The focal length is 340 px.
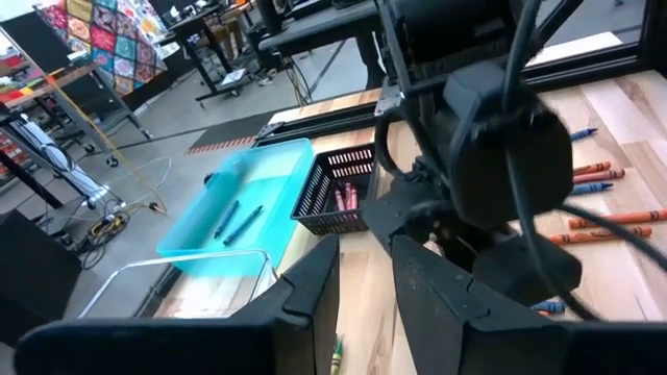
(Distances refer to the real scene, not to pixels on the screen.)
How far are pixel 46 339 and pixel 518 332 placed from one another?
57mm

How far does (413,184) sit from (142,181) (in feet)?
11.500

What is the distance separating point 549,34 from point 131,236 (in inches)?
108.75

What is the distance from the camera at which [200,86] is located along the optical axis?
200.14 inches

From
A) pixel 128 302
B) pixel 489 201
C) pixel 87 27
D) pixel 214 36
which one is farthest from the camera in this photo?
pixel 87 27

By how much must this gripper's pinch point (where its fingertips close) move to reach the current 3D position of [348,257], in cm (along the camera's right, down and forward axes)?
(0.6, 6.9, 33.2)

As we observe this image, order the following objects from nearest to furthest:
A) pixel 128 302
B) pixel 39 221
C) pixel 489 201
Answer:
pixel 489 201 → pixel 128 302 → pixel 39 221

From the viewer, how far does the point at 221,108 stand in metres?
4.061

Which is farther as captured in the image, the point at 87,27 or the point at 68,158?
the point at 87,27

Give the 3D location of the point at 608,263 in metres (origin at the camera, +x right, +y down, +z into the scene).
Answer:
(0.260, 0.069, 0.319)

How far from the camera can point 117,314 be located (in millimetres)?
1853

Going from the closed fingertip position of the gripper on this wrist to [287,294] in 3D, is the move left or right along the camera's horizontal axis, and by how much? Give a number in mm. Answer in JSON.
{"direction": "left", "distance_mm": 20}

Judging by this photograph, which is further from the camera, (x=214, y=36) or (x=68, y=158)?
(x=214, y=36)

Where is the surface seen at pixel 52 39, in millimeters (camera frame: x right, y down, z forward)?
(-3110, -1660, 3660)

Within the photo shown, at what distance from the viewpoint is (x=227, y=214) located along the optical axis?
611mm

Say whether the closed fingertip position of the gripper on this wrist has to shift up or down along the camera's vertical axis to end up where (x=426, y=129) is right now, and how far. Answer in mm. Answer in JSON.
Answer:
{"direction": "up", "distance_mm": 60}

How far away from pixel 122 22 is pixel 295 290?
6.358 meters

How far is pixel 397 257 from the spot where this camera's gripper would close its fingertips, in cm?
1.4

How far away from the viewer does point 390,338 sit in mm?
340

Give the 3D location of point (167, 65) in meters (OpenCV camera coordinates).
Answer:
(-2.796, -2.074, 5.534)

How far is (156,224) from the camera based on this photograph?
2.486 m

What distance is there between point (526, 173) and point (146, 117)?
5.771 metres

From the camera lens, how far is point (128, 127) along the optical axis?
4.702 m

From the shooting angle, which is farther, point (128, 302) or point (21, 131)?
point (21, 131)

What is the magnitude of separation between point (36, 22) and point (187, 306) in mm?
4900

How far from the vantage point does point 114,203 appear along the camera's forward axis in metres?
3.024

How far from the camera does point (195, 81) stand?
214.16 inches
